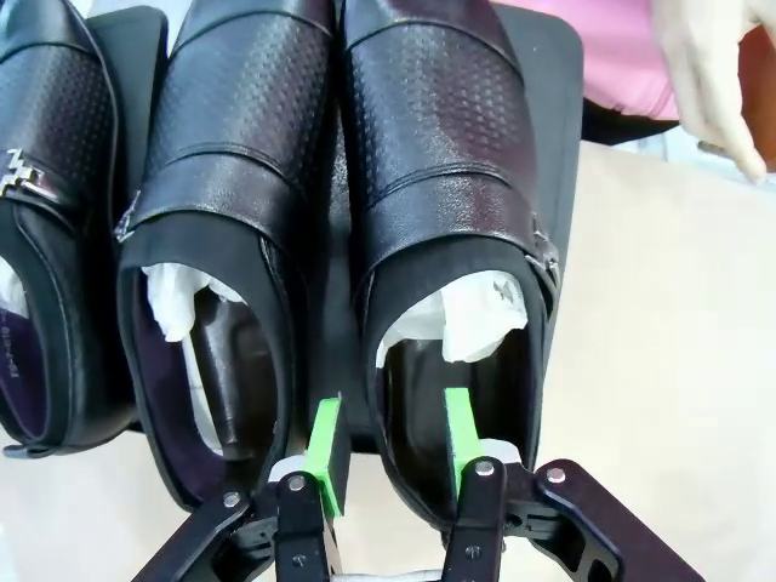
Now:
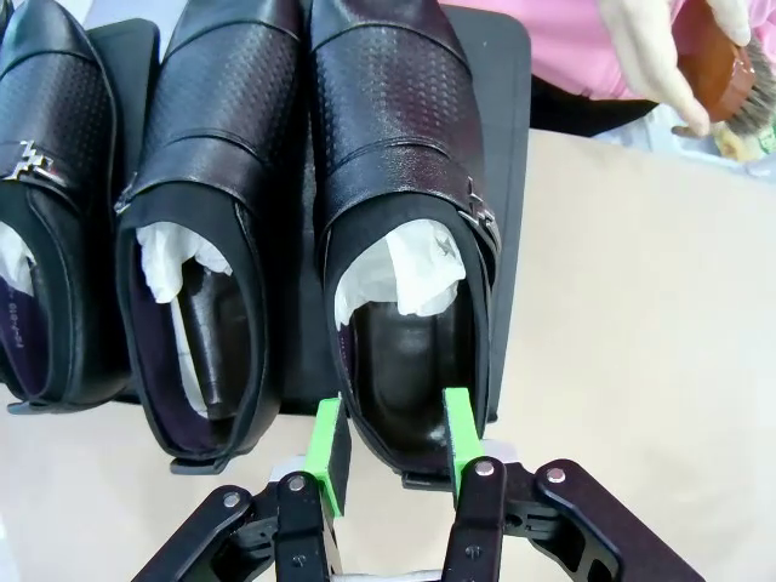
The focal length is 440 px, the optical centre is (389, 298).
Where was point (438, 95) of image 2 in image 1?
[495, 110]
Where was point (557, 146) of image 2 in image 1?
[594, 157]
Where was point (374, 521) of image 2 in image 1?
[391, 547]
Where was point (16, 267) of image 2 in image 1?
[8, 286]
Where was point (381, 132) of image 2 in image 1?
[434, 155]
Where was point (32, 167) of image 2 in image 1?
[19, 182]
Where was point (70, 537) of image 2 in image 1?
[73, 552]
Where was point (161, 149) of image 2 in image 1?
[169, 166]
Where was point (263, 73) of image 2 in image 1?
[290, 75]
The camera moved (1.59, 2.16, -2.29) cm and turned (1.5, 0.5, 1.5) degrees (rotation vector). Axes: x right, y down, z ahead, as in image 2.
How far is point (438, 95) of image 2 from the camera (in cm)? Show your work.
In image 1: (495, 110)
Lens distortion: too large to triangulate
Depth by eye: about 17.9 cm
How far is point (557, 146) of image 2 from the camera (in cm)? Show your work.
In image 1: (594, 157)
Lens distortion: too large to triangulate
Depth by eye: about 34.4 cm
